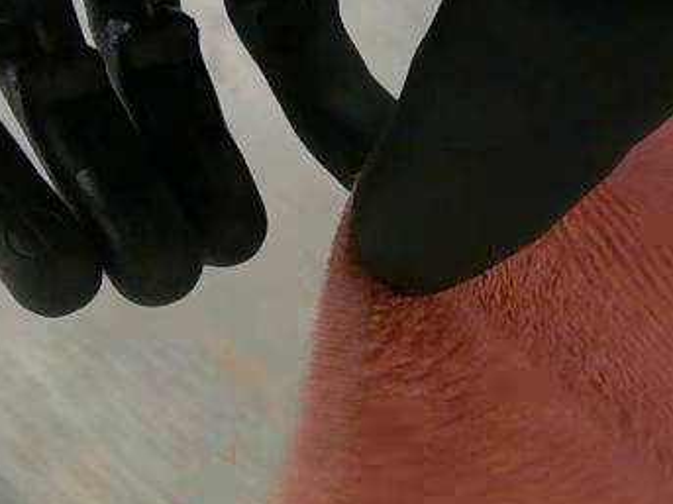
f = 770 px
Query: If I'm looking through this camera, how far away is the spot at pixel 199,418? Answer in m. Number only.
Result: 0.555
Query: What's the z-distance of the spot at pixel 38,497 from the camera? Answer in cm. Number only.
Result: 56.5
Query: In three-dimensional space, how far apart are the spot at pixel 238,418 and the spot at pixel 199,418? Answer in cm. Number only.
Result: 3.0
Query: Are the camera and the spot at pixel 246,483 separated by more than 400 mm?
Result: yes
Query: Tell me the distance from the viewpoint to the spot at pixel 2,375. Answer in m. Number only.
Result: 0.589
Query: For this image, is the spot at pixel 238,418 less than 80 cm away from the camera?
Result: yes
